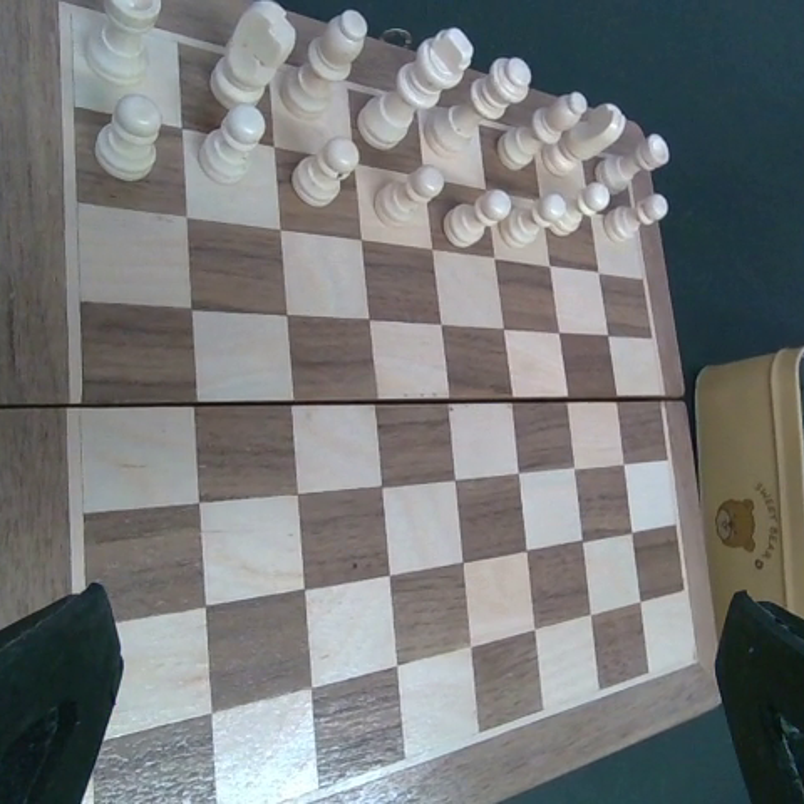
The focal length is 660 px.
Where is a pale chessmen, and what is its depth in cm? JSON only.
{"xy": [441, 59], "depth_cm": 20.6}
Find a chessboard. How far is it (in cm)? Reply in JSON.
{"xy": [416, 602], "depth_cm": 22.5}
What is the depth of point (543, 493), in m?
0.263
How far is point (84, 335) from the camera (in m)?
0.182
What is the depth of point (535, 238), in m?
0.283
